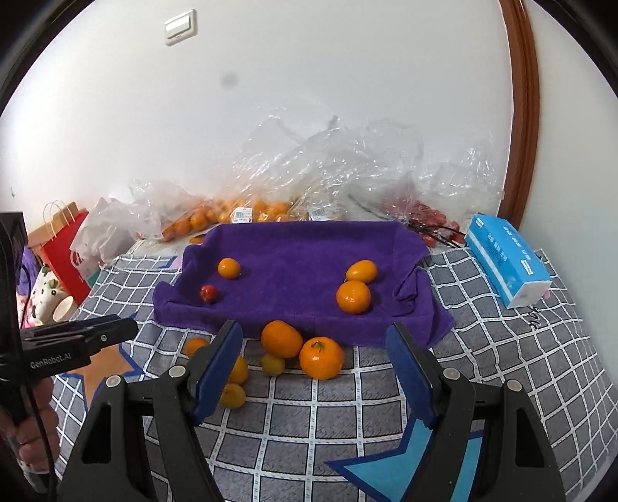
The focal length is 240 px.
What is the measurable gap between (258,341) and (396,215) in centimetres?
30.3

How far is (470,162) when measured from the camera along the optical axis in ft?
1.195

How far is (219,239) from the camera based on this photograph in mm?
399

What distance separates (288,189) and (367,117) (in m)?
0.225

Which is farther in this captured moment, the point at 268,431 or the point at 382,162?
the point at 382,162

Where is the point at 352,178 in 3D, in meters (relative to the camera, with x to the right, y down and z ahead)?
(0.064, -0.140, 0.375)

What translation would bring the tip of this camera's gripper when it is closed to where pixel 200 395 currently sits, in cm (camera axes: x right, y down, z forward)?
(-3.8, 0.7, -6.7)

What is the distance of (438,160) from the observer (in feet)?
1.450

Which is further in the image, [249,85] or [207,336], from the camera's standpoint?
[249,85]

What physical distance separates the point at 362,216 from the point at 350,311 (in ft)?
0.661

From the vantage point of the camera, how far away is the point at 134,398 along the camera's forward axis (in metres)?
0.055

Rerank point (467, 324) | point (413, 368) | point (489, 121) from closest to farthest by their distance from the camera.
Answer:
point (413, 368) < point (467, 324) < point (489, 121)

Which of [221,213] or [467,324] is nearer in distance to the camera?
[467,324]

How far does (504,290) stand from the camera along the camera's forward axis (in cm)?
25.1

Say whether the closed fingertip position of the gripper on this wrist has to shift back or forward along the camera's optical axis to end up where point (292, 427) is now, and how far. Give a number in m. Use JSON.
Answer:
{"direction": "forward", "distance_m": 0.051}

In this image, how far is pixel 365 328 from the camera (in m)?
0.233

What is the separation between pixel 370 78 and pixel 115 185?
769 millimetres

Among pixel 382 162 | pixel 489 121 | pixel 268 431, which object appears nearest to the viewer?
pixel 268 431

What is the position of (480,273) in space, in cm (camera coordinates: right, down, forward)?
(25.0, 1.5, 29.3)

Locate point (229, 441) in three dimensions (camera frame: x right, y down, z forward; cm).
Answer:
(-7.7, 16.4, 16.3)

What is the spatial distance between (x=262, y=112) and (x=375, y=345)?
0.481 metres

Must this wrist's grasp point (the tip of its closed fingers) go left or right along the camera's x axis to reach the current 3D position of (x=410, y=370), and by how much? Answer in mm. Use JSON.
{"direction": "right", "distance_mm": 36}

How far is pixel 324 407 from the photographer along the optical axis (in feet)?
0.640

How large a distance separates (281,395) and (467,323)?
0.235 meters

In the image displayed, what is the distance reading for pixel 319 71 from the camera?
0.365m

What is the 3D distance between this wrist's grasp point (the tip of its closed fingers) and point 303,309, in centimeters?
16.5

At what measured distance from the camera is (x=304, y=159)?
0.432 metres
